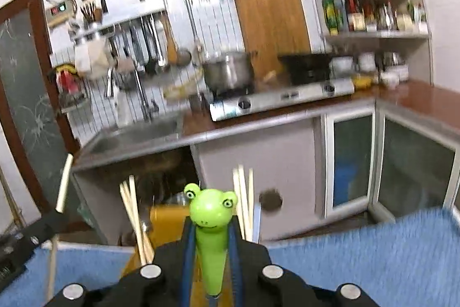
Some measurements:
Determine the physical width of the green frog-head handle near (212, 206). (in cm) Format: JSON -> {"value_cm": 1.9}
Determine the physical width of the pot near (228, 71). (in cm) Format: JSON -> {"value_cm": 23.3}
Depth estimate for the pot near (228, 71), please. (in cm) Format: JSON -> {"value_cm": 112.3}
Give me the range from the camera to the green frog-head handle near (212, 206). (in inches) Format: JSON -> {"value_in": 4.2}
